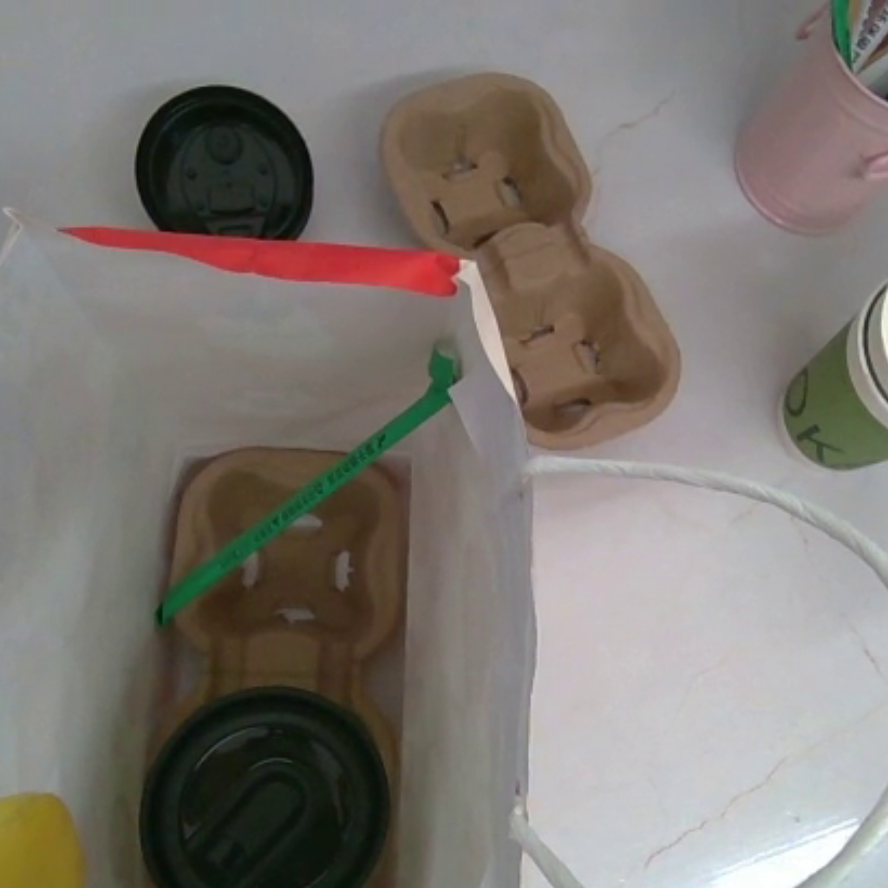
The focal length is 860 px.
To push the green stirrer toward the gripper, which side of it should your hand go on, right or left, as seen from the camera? left
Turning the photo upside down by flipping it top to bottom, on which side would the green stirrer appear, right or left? left
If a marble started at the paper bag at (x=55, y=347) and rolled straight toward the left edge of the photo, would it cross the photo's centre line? no
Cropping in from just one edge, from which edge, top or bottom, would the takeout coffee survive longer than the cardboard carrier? top
